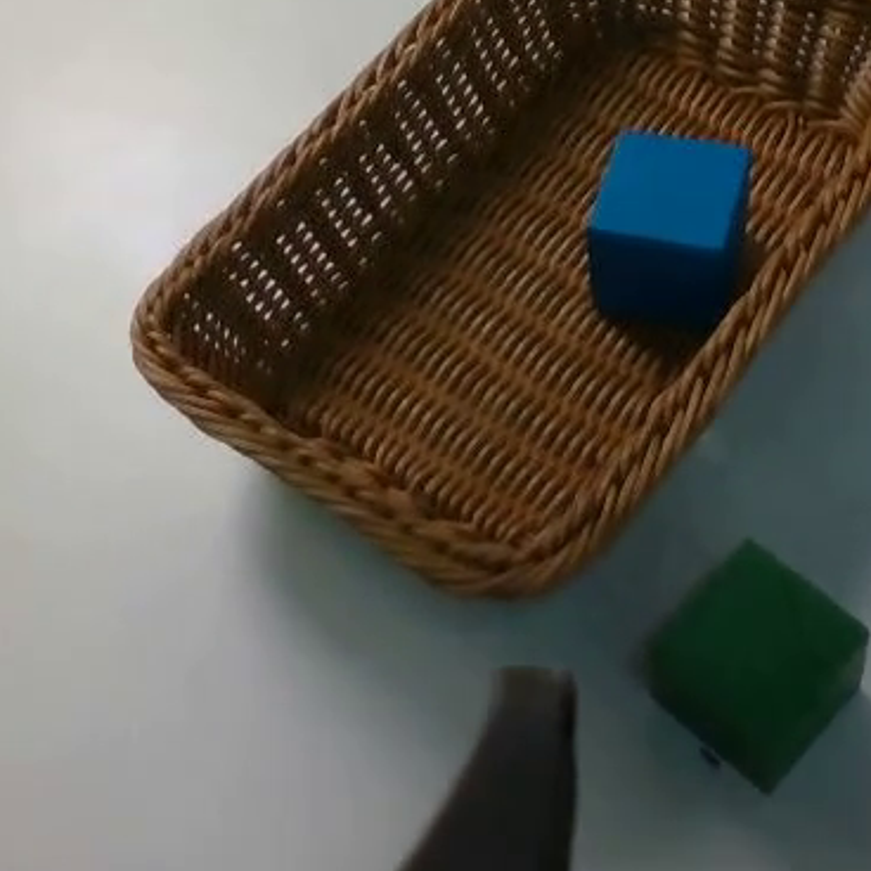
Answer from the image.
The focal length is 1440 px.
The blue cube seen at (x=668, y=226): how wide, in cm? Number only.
5.4
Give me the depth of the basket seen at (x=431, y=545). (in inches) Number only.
17.9
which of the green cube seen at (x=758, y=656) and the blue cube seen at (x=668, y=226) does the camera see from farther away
blue cube
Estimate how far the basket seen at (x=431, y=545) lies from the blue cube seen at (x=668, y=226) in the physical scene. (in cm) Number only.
14.7
